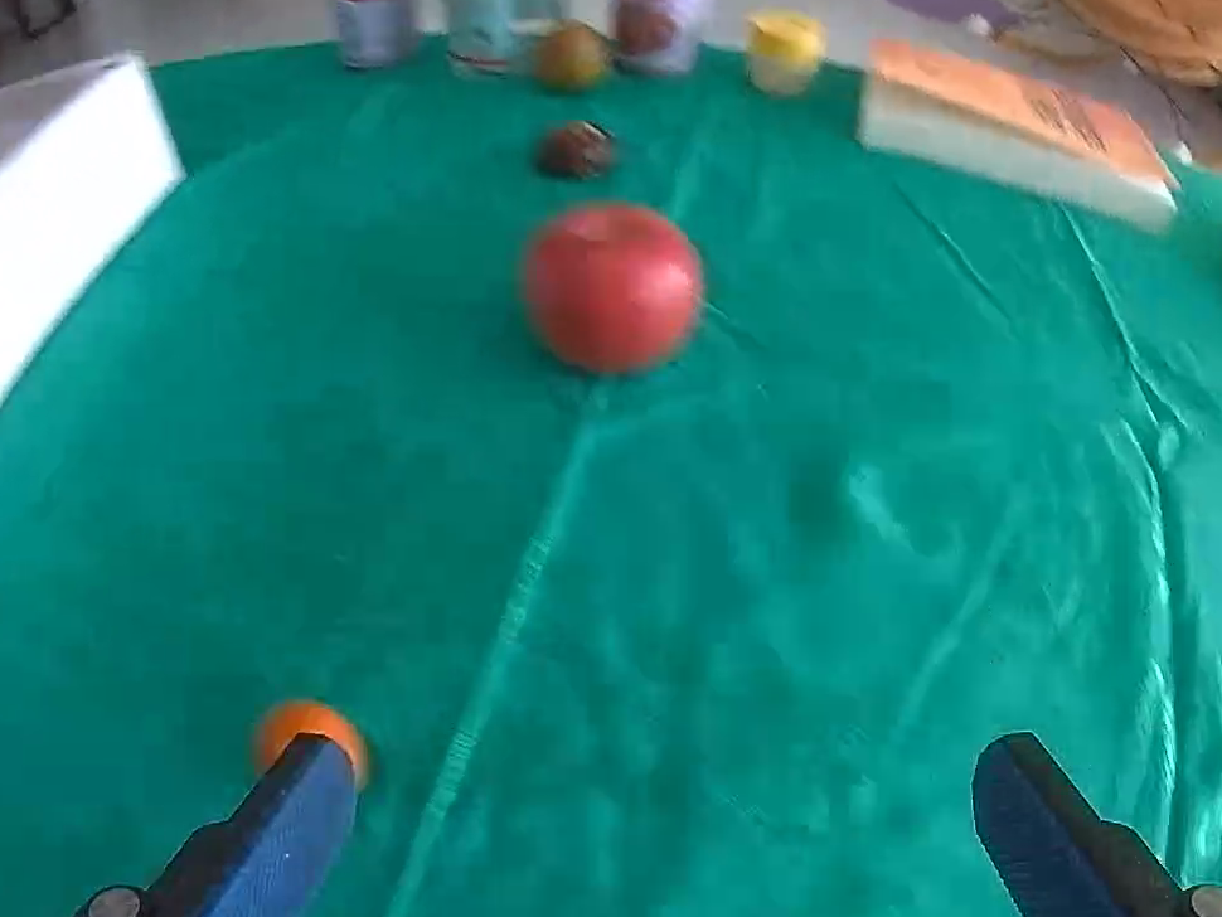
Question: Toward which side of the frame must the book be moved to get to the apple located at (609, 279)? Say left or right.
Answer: Left.

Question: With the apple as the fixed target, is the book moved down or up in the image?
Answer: Down.

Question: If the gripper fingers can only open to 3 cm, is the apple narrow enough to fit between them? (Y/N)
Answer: N.

